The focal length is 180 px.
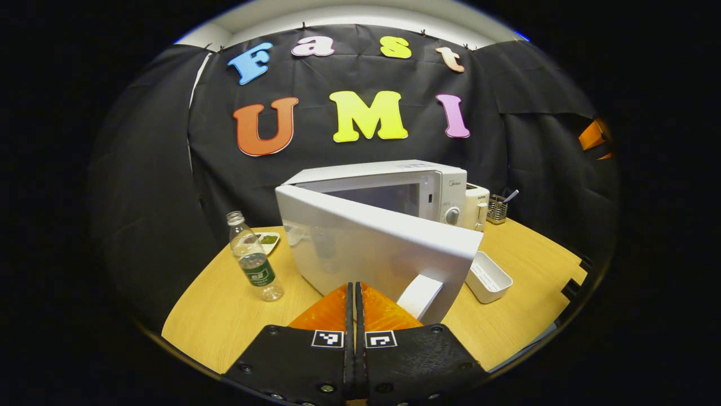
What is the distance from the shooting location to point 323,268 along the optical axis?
0.251 meters

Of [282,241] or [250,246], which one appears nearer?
[250,246]

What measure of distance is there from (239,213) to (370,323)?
288mm

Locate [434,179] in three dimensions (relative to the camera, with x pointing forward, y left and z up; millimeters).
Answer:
(363, -166, 65)

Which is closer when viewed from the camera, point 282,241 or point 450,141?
point 282,241

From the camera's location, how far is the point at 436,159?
804mm

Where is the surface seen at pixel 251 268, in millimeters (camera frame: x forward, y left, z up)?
(268, 193, -128)

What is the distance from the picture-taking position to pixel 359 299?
0.369ft

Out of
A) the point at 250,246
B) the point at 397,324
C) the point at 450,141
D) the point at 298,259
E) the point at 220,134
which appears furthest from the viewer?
the point at 450,141

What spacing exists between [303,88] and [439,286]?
0.900m

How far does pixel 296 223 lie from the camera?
0.271 metres

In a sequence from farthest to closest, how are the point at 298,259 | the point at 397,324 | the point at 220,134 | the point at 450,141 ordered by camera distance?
the point at 450,141 → the point at 220,134 → the point at 298,259 → the point at 397,324

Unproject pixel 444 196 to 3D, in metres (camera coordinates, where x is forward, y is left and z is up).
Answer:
(0.354, -0.185, 0.023)

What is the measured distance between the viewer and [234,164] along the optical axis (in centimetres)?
63.5

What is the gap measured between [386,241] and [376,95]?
83.6 cm

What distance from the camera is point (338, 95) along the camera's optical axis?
66.8 centimetres

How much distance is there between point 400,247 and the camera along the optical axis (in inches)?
5.20

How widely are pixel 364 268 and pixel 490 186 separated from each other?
1051 millimetres

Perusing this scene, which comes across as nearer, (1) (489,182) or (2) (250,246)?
(2) (250,246)

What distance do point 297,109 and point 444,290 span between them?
84.2 cm

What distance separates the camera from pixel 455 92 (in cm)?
69.1

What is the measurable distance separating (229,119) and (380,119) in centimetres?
70.6

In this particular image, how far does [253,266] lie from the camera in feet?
0.885
